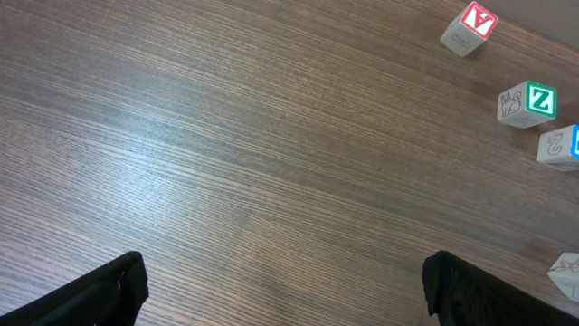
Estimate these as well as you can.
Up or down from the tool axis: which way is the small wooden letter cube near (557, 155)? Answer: In gripper coordinates, the vertical direction toward the small wooden letter cube near (557, 155) is down.
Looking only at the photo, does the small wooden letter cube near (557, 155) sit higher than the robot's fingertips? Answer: Yes.
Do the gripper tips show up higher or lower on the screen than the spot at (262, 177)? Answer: The gripper tips are lower in the image.
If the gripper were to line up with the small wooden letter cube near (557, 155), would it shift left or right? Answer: To bring the tool in line with the small wooden letter cube near (557, 155), nudge it right.
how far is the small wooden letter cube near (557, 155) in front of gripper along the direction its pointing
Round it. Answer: To be level with the small wooden letter cube near (557, 155), the gripper must still advance 17 centimeters.
